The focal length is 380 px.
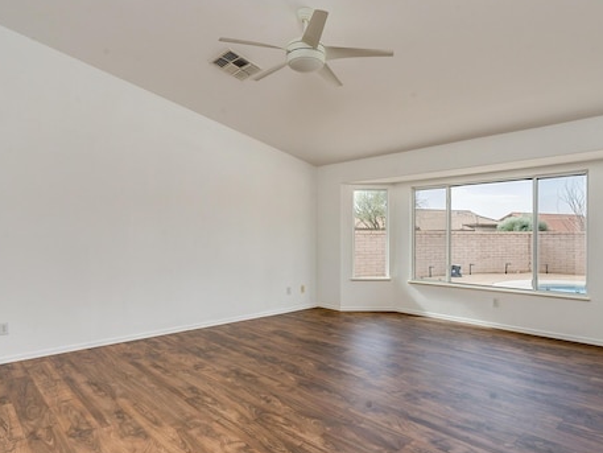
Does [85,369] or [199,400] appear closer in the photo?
[199,400]

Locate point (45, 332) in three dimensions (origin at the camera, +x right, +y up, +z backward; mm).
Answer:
(-2774, -1160, -4262)

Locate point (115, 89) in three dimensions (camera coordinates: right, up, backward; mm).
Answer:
(-2239, 1653, -4845)

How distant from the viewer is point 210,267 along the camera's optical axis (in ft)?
18.3

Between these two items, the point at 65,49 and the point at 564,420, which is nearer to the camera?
the point at 564,420

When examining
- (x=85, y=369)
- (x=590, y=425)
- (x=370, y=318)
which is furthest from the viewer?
(x=370, y=318)

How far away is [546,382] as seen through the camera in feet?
10.5

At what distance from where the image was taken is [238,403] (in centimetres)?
295

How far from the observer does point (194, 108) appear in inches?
212

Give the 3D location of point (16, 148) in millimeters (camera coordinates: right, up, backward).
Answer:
(-2960, 802, -4201)

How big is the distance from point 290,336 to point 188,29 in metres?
3.60

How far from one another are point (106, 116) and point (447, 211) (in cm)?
488

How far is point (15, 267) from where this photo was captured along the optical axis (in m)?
4.11

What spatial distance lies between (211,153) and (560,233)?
4.88 meters

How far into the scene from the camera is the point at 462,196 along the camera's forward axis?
226 inches

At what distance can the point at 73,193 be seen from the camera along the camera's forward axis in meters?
4.49

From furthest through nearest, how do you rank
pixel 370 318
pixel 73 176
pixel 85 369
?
pixel 370 318 → pixel 73 176 → pixel 85 369

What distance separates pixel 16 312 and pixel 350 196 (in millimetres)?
4799

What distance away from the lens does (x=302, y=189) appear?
22.4 ft

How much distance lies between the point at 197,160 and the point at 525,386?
4.74 m

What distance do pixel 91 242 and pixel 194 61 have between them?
2.37 metres

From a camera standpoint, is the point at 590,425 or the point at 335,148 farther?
the point at 335,148

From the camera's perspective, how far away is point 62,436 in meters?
2.51
